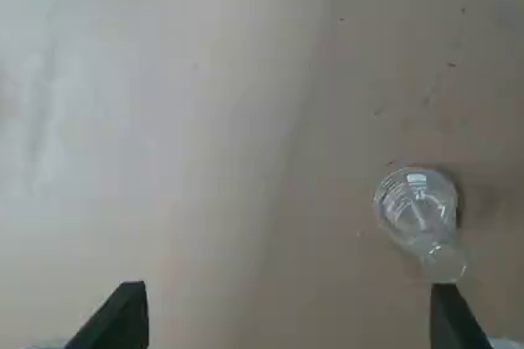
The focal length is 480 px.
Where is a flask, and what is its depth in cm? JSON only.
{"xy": [418, 204], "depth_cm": 50.7}
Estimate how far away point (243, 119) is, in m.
0.502
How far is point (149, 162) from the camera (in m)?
0.511
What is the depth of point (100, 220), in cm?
52.2
